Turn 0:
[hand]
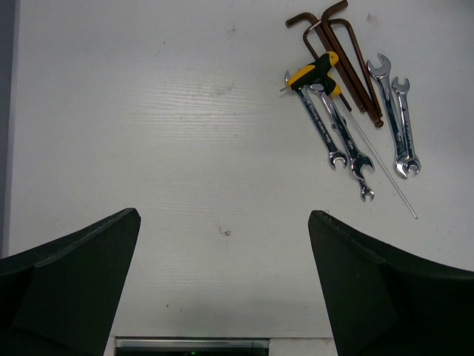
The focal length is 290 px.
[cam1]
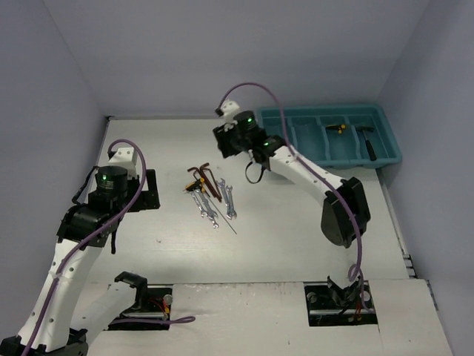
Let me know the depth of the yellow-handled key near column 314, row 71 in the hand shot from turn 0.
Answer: 36.6 centimeters
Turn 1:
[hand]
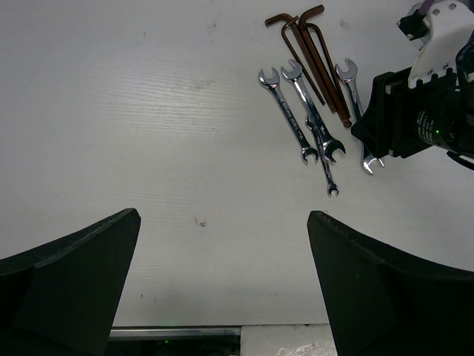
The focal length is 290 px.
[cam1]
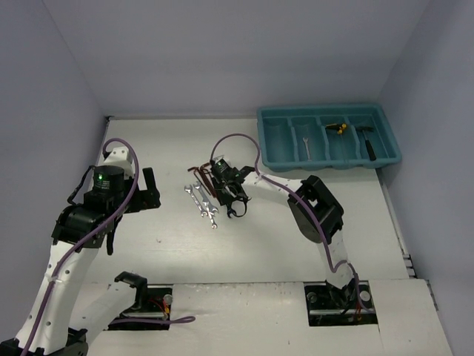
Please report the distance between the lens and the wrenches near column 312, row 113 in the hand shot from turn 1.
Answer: 40.6 centimeters
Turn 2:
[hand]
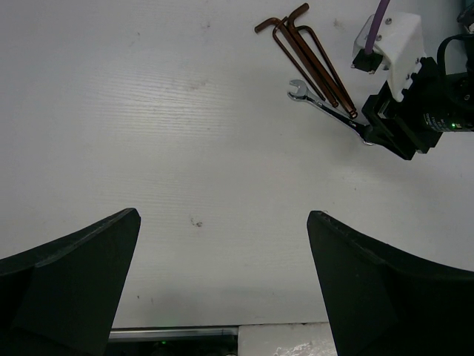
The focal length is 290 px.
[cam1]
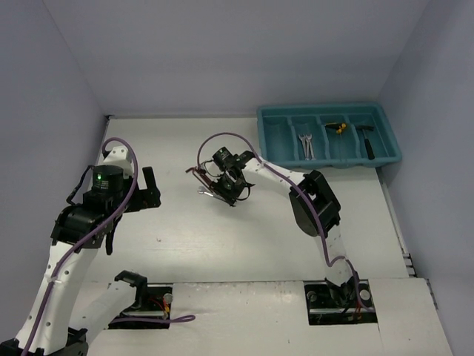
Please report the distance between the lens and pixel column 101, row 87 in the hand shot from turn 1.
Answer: 37.5 centimeters
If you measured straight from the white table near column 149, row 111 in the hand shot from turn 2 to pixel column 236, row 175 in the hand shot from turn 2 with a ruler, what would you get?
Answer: 14.4 centimeters
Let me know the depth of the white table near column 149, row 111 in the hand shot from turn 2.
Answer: 38.2 centimeters
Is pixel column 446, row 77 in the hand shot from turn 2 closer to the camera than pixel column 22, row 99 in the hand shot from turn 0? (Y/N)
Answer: Y
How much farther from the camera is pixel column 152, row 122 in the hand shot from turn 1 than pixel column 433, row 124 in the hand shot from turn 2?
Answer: 9.3 centimeters
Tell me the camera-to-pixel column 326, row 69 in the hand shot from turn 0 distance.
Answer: 36.9 centimeters
